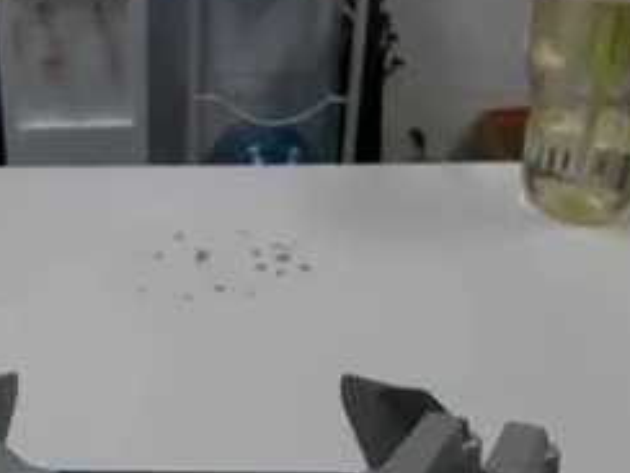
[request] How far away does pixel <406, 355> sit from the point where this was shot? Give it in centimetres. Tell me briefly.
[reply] Pixel <406, 355> sits about 49.6 cm away.
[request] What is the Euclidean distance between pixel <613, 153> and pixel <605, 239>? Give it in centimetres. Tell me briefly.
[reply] 6.0 cm or so.
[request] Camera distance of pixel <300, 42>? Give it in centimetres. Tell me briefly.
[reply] 207.5 cm, roughly.
